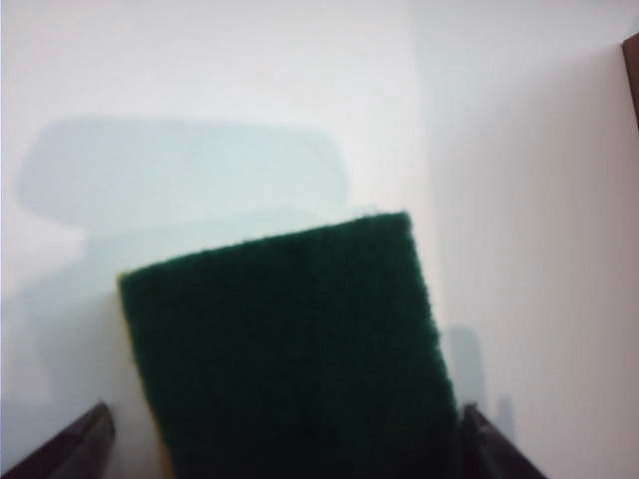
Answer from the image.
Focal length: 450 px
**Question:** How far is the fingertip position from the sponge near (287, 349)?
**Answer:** The sponge near (287, 349) is 1.6 cm away.

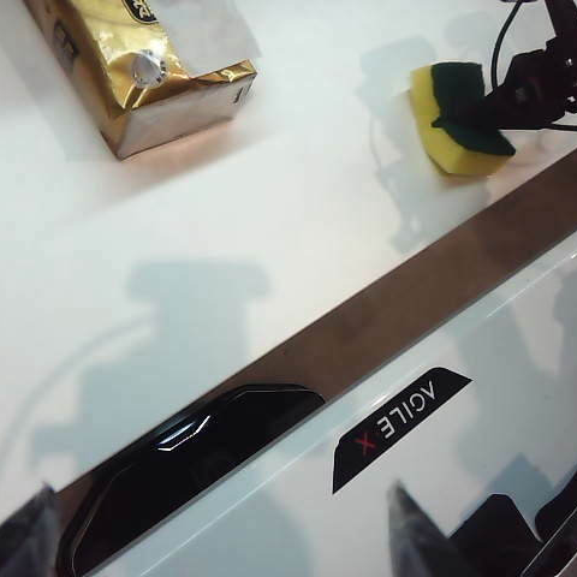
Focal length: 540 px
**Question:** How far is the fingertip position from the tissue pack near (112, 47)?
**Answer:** The tissue pack near (112, 47) is 31.0 cm away.

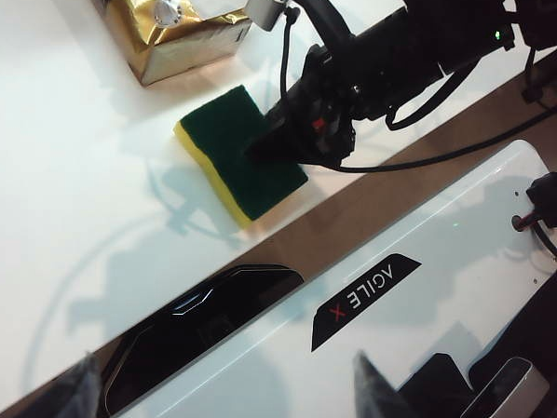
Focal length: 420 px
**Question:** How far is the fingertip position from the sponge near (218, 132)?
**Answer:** The sponge near (218, 132) is 27.3 cm away.

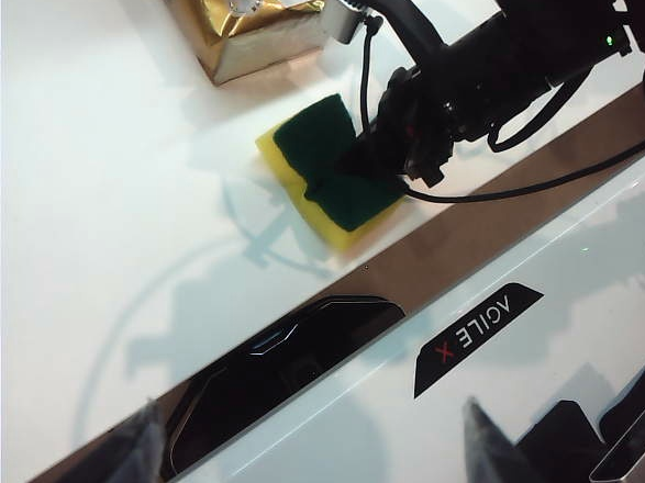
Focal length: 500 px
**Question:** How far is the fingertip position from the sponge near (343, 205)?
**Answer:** The sponge near (343, 205) is 25.7 cm away.

